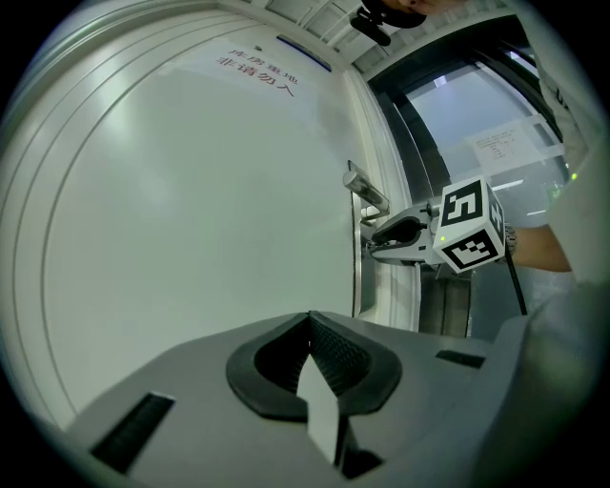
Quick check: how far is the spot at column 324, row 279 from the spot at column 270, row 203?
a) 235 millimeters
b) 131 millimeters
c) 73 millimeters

b

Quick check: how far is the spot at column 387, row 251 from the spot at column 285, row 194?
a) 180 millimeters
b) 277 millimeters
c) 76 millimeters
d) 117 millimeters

a

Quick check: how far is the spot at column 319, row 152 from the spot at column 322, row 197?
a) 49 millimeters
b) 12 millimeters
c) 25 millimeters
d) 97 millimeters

d

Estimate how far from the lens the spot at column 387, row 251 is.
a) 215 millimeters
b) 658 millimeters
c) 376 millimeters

a

